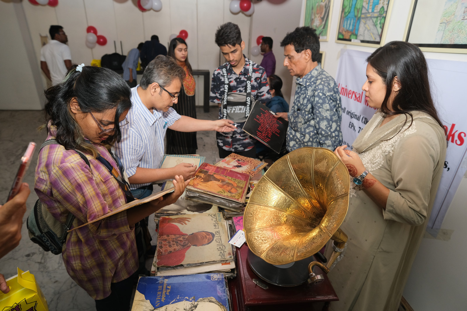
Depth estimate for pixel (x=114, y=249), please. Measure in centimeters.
Roughly 133.9 cm.
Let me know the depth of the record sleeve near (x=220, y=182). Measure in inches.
Roughly 63.2 in.
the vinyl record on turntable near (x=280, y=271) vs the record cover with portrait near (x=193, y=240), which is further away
The record cover with portrait.
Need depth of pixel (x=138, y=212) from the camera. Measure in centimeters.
Roughly 123.7 cm.
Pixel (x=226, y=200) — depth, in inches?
Roughly 60.6 in.
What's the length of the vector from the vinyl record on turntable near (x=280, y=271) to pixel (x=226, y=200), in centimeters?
Roughly 48.9 cm.
